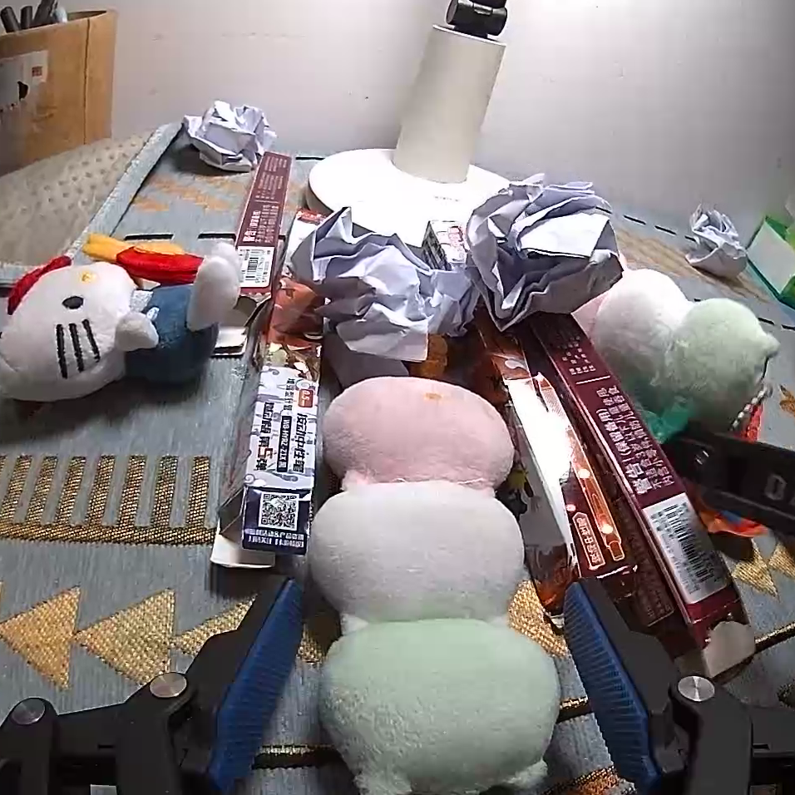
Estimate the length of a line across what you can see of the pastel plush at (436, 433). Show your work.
Actual size ≈ 5.3 cm
Endpoints: (322, 432), (508, 434)
Size in the image = √((508 - 322)² + (434 - 432)²) = 186 px
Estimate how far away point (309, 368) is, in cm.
15.6
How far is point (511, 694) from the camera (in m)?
0.10
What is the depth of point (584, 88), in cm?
31.4
